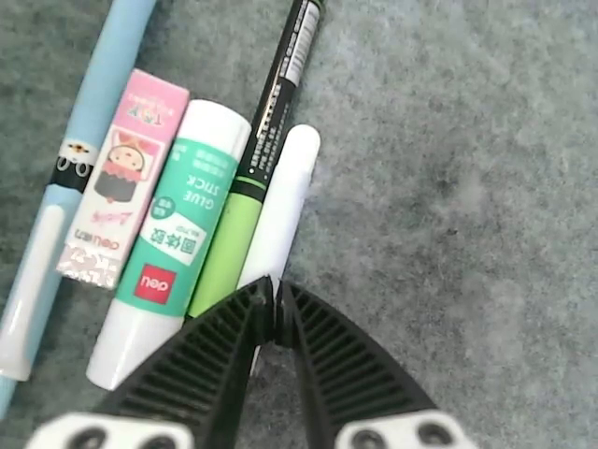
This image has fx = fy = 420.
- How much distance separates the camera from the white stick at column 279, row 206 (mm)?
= 134
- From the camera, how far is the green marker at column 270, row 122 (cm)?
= 13.5
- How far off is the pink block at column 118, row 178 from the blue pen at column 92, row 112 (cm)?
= 2.2
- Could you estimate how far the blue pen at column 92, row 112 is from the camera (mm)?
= 122
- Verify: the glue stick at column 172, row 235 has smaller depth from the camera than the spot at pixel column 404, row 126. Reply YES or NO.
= YES.
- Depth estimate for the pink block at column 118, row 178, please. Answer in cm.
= 11.7
